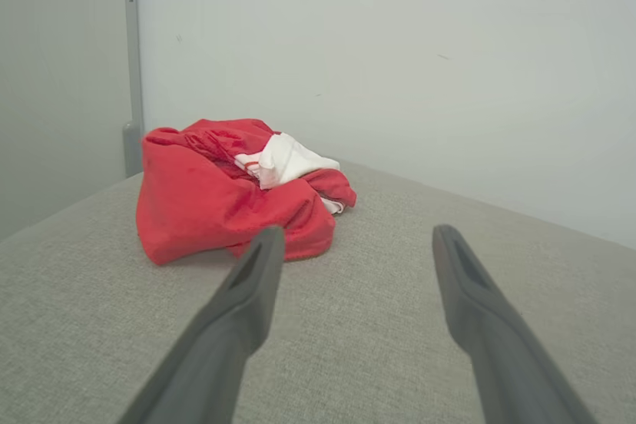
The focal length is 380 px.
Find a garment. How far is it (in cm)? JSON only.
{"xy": [212, 200], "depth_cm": 27.1}
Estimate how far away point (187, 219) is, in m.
0.27
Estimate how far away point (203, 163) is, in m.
0.28
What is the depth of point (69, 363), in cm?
21.2
